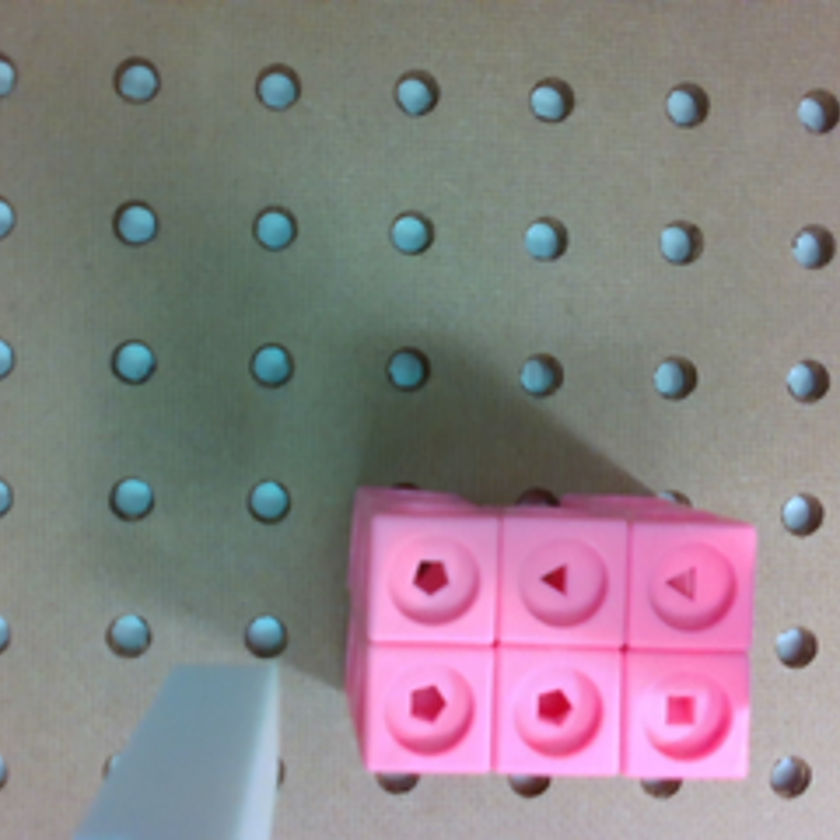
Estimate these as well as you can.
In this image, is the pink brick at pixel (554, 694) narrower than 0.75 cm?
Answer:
No.
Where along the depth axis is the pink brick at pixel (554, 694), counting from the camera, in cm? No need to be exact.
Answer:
Around 17 cm.
